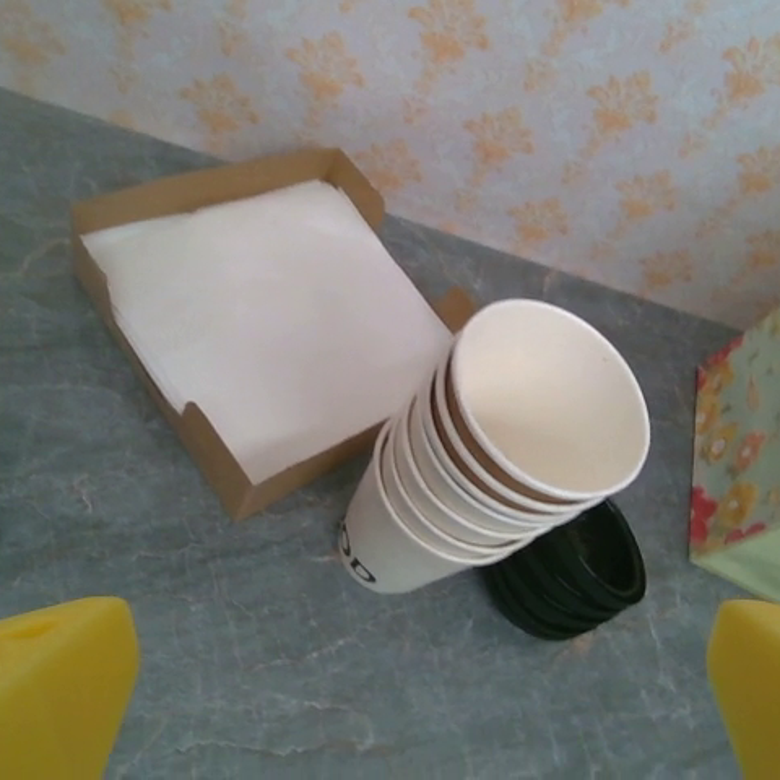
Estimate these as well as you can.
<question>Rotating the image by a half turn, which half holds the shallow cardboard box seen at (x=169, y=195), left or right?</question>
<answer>right</answer>
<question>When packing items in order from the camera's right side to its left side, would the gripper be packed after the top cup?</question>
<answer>yes</answer>
